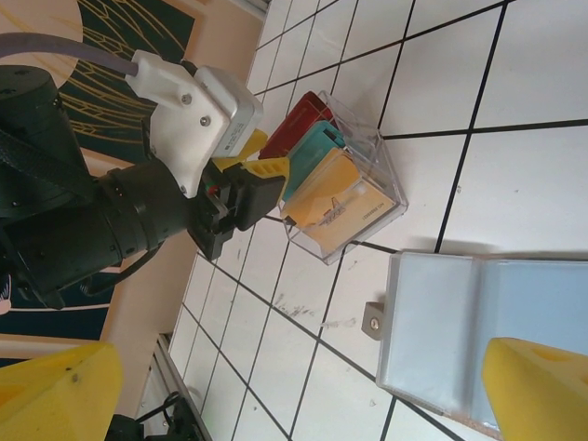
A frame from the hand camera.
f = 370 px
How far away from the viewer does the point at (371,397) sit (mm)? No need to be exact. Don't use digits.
Two hundred eighty-two millimetres.
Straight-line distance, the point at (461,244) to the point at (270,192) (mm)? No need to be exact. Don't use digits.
One hundred forty-one millimetres.
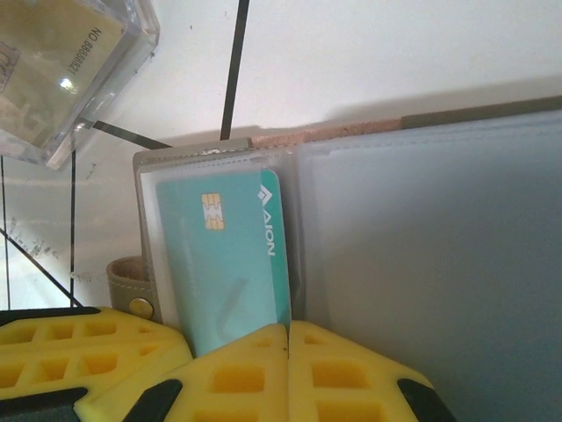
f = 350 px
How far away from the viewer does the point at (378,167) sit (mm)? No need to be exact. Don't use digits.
Seventy-eight millimetres.
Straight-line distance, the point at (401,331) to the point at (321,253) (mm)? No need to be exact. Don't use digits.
Twenty-six millimetres.
